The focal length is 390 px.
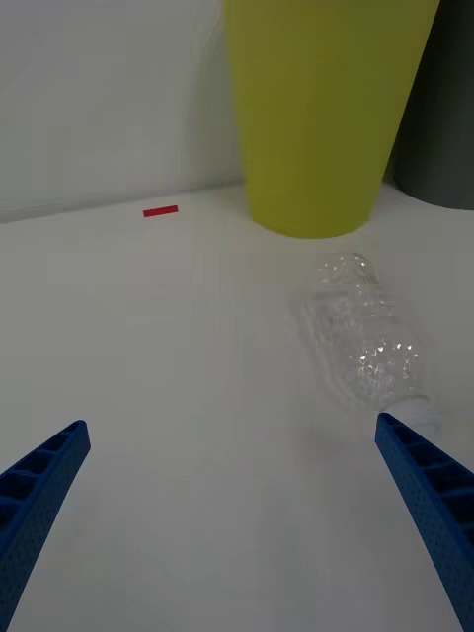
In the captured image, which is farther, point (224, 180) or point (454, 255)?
point (224, 180)

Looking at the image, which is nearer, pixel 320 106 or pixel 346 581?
pixel 346 581

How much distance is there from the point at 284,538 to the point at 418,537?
0.078 meters

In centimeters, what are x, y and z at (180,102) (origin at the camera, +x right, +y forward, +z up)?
(-6.9, 48.1, 26.9)

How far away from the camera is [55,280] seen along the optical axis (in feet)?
1.385

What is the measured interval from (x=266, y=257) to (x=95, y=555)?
1.038 feet

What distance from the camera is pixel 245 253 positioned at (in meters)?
0.441

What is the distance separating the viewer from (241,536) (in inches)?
9.17

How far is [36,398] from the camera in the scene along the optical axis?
31.3 cm

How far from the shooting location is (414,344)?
332mm

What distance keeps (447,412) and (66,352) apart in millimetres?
317

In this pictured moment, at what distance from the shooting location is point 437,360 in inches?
12.51

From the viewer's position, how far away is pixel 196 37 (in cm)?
43.9

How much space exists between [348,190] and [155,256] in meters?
0.224

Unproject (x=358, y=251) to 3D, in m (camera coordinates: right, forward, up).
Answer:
(0.138, 0.434, 0.075)

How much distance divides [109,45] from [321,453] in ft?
1.546

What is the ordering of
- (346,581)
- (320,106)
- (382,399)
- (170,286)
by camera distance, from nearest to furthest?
(346,581)
(382,399)
(320,106)
(170,286)

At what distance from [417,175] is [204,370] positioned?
0.388m

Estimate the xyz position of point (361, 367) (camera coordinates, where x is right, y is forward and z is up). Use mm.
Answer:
(103, 317, -41)

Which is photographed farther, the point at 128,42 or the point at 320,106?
the point at 128,42

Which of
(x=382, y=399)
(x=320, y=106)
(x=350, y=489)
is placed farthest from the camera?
(x=320, y=106)

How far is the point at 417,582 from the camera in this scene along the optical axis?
21.1cm

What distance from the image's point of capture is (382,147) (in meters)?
0.399
